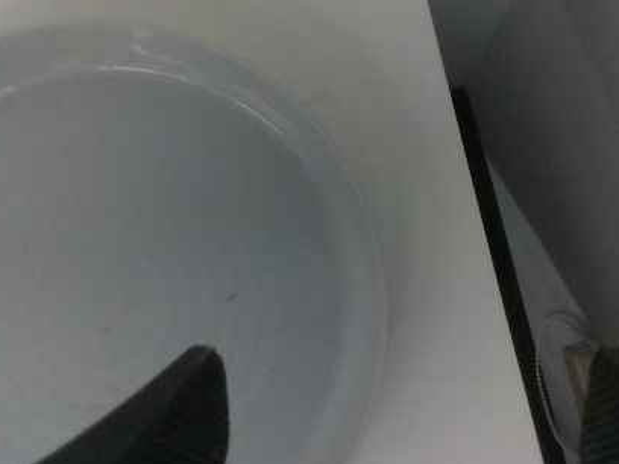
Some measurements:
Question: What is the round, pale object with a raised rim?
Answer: It appears to be a plate or a shallow dish.

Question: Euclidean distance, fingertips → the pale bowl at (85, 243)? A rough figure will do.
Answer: 6 inches in a straight line.

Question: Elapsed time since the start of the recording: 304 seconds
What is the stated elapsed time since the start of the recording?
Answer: 304 seconds

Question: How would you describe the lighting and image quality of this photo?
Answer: The photo is dimly lit, somewhat grainy and soft in focus.

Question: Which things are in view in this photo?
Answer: A round dish, a white surface, dark gripper fingers, a beaded cord or chain and a small brownish object.

